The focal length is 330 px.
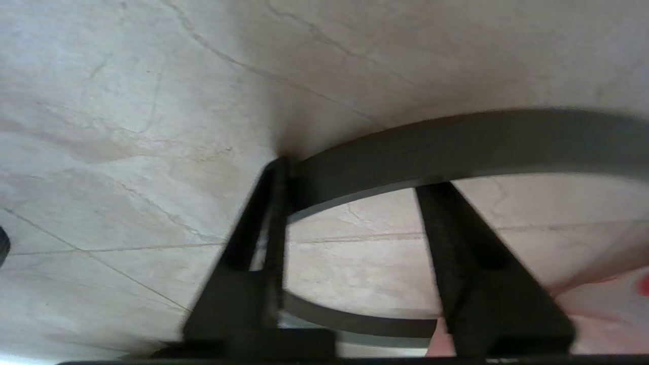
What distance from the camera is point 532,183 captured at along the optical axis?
5.89 inches

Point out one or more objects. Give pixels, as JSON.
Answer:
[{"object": "grey rim ring", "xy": [456, 137]}]

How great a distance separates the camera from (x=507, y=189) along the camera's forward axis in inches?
5.94
